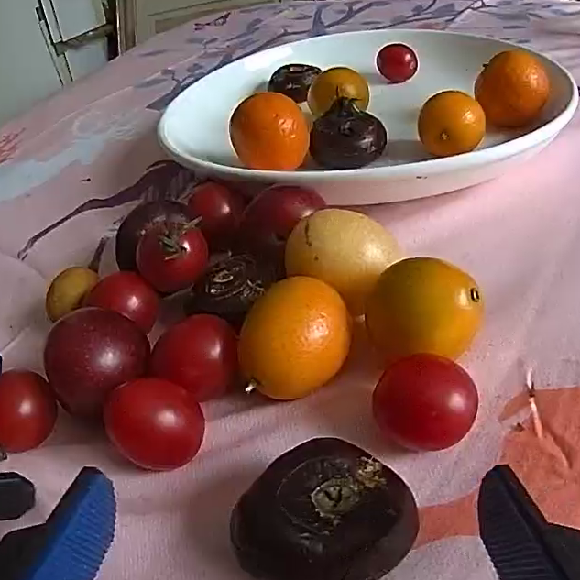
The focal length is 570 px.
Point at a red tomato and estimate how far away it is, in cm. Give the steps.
Pixel: (155, 422)
Edge pixels: (103, 423), (203, 423)
Size in pixels = 203 - 103 = 100 px
Physical size ≈ 3.0 cm
Depth = focal length * physical size / size in pixels = 570 * 3.0 / 100 = 17.1 cm
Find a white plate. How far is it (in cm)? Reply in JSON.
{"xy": [450, 59], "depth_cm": 38.7}
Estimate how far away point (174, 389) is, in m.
0.166
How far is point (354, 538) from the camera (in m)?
0.126
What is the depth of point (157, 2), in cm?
138.6
